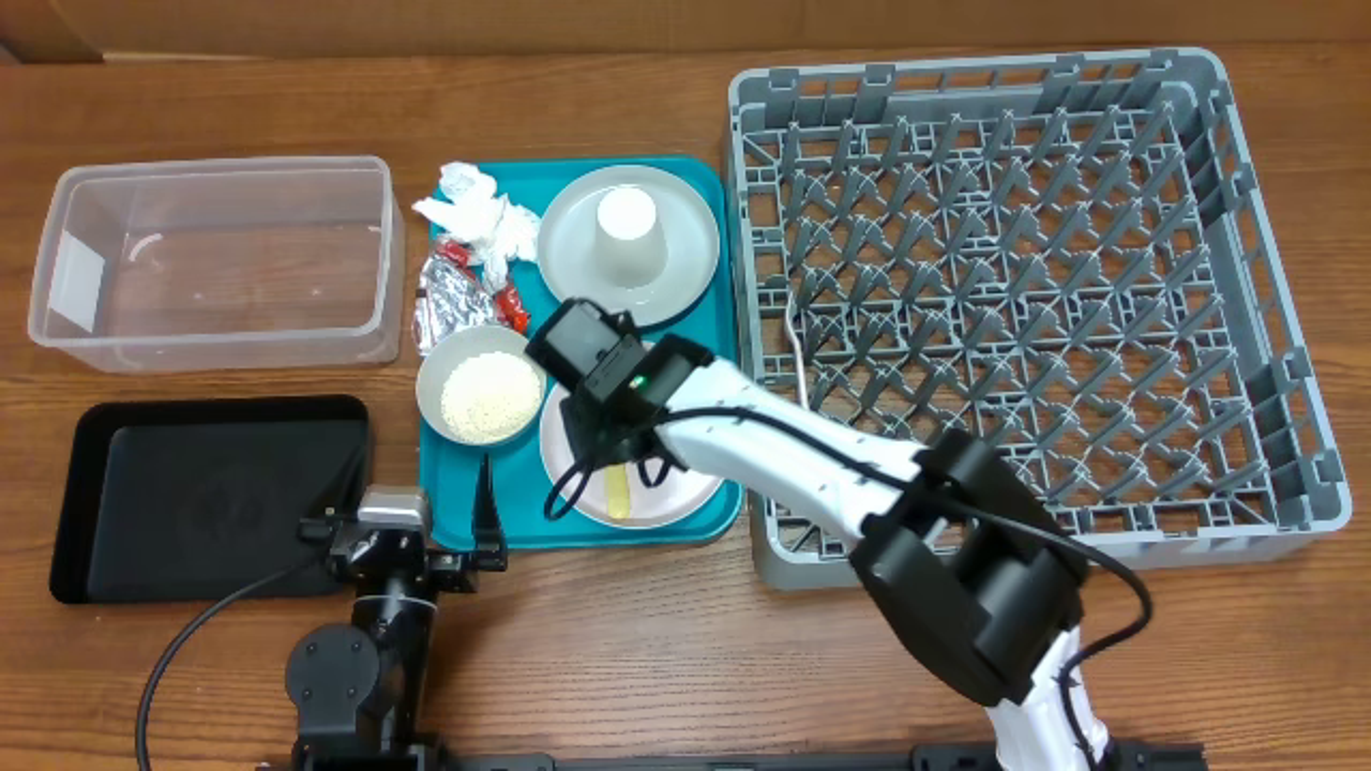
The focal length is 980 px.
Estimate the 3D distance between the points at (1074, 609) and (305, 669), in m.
0.443
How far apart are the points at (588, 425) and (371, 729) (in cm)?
28.9
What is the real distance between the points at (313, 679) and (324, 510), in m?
0.148
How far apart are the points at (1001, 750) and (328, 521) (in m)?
0.495
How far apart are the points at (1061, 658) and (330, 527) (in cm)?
48.6
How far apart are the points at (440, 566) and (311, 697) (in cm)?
12.9
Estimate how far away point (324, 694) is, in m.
0.582
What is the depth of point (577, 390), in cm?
71.1
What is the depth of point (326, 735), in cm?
57.3
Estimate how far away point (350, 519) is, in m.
0.748
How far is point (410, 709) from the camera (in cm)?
66.3
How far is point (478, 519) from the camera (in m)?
0.704
